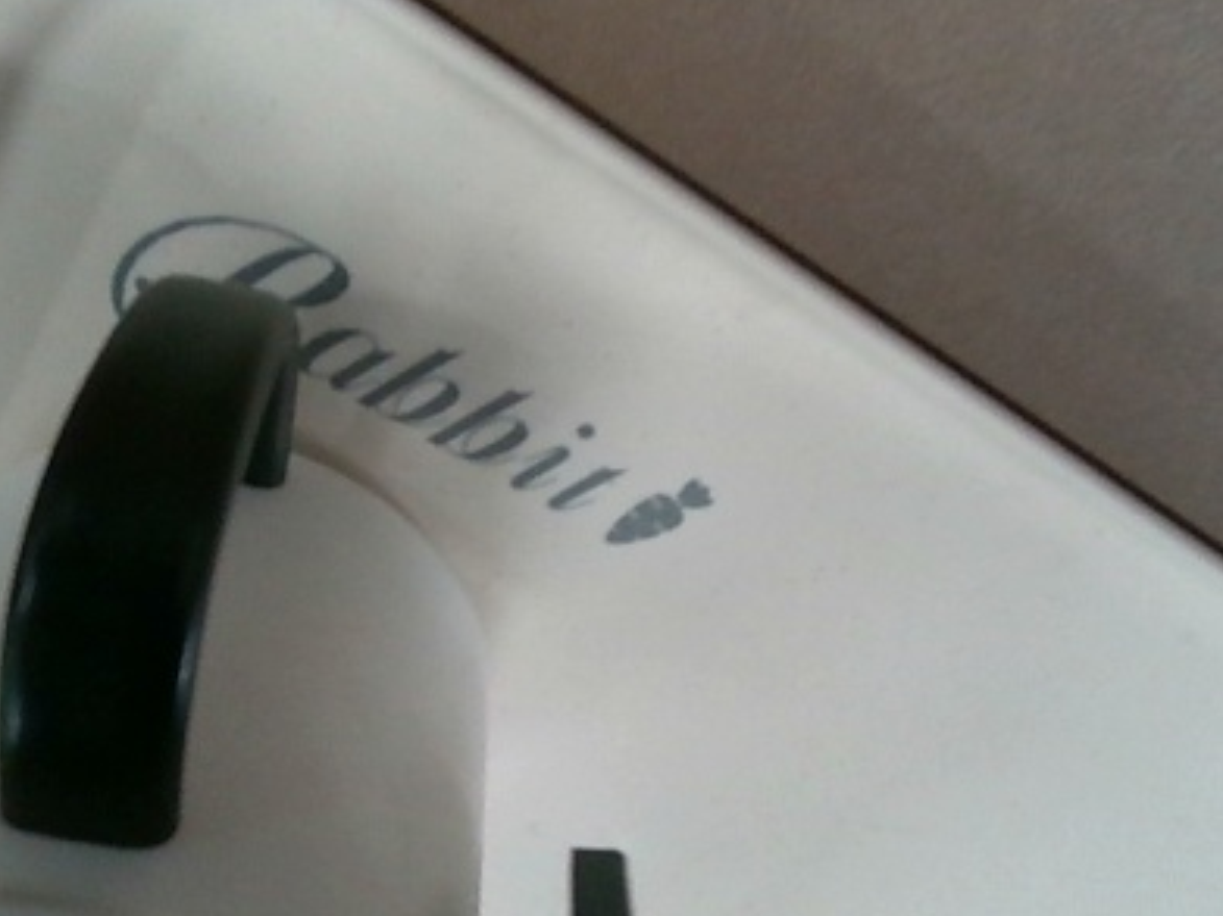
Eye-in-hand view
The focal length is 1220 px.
What would you say the width of the black loop handle is in m? That'd be about 0.014 m.
Estimate, in the real 3D scene, the distance from the tray near (943, 742) to the black loop handle near (182, 404). [m] The distance is about 0.150 m.
Which is the more faraway one, the tray or the black loop handle? The tray, it's more distant.
